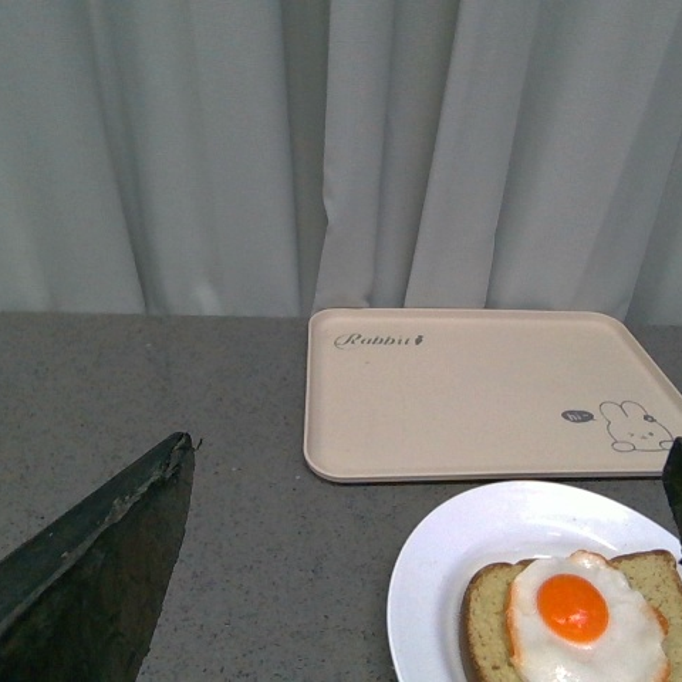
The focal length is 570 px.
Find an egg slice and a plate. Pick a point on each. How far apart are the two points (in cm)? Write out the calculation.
Egg slice: at (576, 617), depth ≈ 31.7 cm
Plate: at (516, 519), depth ≈ 41.2 cm
Offset in the image plane ≈ 2.9 cm
Depth offset = 41.2 - 31.7 = 9.5 cm
Distance = sqrt(offset in the image plane^2 + depth offset^2) = sqrt(2.9^2 + 9.5^2) = 9.9 cm
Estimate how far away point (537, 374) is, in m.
0.61
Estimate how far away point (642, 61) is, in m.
0.54
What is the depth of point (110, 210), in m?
0.60
